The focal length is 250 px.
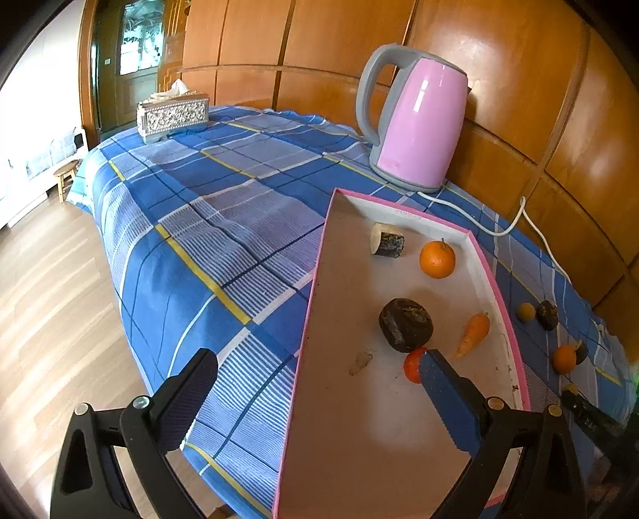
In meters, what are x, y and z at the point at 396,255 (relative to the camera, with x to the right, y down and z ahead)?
(0.078, -0.022, 0.233)

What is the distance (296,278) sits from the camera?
0.207 m

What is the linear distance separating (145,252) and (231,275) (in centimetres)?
10.5

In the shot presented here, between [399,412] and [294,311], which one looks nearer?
[399,412]

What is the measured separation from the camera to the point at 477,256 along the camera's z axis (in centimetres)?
24.8

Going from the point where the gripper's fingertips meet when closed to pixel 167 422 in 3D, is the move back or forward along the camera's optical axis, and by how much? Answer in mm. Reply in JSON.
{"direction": "back", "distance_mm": 74}

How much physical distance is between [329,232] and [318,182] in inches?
5.14

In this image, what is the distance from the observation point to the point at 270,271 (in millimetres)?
207

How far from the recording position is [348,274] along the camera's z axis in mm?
218

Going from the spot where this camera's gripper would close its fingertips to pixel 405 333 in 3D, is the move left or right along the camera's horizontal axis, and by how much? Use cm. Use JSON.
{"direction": "right", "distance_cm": 6.2}

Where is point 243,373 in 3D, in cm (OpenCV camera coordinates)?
(-5.0, 6.5, 15.3)

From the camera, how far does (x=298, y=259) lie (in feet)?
0.732

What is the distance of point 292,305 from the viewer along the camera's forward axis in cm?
18.7

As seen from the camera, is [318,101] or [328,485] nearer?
[328,485]

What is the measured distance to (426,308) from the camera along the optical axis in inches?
8.24

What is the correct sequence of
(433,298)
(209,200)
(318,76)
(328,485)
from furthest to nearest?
(318,76) > (209,200) > (433,298) > (328,485)

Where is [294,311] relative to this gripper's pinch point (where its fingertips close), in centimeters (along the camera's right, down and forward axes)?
(-1.7, -0.9, 5.3)

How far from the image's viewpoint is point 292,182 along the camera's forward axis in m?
0.326

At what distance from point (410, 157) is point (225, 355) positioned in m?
0.375

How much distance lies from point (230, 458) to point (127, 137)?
0.718m

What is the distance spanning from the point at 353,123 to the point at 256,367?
64.0cm

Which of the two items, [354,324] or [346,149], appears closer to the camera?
[354,324]

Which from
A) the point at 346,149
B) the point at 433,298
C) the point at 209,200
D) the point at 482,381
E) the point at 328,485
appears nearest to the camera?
the point at 328,485

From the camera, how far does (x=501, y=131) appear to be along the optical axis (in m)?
0.342

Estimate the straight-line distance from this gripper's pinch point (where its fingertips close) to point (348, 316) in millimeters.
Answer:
63

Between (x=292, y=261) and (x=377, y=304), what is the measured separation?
0.276 ft

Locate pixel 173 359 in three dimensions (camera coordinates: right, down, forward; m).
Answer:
(-0.120, 0.069, 0.173)
